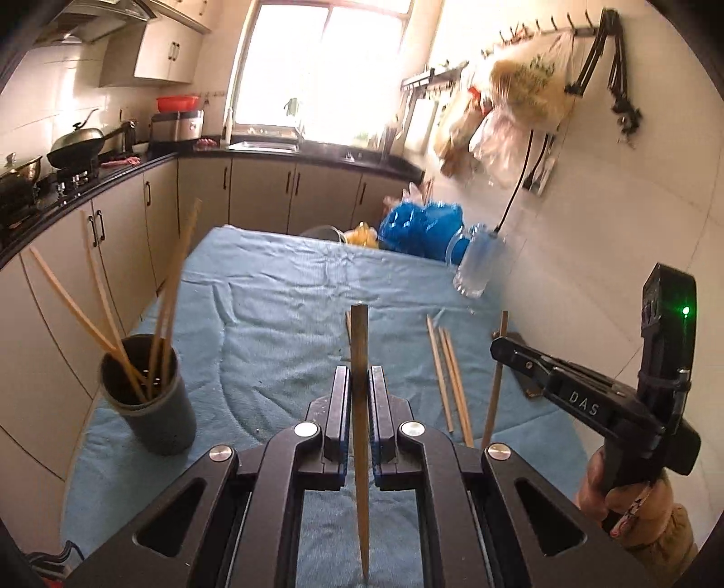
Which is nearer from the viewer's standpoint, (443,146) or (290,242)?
(290,242)

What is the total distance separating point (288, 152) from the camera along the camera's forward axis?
4.353 feet

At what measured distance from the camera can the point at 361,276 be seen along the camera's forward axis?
575mm

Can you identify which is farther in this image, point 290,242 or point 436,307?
point 290,242

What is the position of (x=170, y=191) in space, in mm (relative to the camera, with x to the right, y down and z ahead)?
(-1084, -633, 1223)

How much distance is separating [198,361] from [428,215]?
2.586 feet

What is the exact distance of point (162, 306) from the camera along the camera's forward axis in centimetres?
18.9

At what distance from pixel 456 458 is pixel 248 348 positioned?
13.25 inches

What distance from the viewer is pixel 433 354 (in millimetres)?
431

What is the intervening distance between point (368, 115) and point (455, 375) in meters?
2.008

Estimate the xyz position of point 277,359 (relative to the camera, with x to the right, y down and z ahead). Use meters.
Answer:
(-0.109, 0.076, 0.351)

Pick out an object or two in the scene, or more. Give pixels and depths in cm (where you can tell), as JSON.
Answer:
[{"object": "blue cloth", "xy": [281, 289], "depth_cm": 47.2}, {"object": "dark grey cup", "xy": [151, 398]}, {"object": "wooden chopstick", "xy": [360, 343], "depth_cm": 11.3}]

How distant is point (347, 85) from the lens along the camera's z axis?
1.579 metres

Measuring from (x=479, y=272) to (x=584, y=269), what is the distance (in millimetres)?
264

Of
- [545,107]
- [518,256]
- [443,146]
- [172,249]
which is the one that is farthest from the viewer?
[172,249]

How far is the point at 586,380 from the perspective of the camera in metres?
0.115

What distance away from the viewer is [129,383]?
181 mm

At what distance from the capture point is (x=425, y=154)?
1448 mm
